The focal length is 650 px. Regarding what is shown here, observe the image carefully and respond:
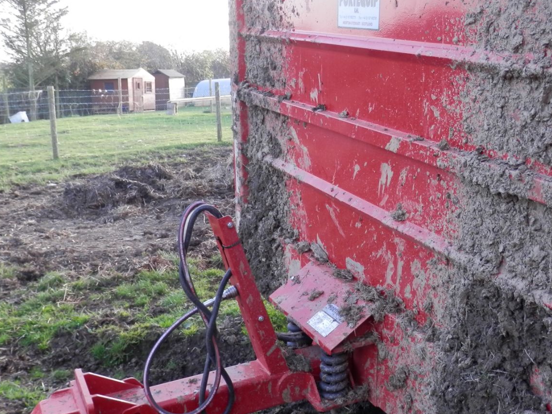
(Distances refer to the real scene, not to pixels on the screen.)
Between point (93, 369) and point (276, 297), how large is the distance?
1.49m

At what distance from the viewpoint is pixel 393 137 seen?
2803 mm

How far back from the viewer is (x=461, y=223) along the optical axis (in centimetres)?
249

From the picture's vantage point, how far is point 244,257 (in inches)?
120

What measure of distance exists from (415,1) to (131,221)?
217 inches

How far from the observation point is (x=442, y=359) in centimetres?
263

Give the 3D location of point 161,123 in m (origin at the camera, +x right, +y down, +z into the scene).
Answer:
(-3.08, -2.25, 18.08)

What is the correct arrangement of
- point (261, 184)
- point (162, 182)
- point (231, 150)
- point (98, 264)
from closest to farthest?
point (261, 184)
point (98, 264)
point (162, 182)
point (231, 150)

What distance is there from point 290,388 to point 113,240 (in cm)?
411

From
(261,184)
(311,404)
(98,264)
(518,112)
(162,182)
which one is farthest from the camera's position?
(162,182)

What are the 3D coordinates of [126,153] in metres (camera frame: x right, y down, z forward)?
(-2.59, -0.92, 11.65)

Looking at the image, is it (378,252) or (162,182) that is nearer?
(378,252)

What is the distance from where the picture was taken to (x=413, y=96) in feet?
8.87

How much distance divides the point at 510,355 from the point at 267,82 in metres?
2.39

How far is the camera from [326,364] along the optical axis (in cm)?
319

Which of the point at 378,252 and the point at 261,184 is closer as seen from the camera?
the point at 378,252

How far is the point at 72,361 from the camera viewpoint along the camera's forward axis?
175 inches

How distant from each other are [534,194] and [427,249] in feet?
2.30

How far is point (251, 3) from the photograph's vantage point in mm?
4141

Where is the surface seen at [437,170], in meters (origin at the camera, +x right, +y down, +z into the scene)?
(0.66, -0.15, 2.59)

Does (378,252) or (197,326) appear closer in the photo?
(378,252)

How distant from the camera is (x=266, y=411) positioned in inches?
147

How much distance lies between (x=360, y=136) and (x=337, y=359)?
1.09 meters
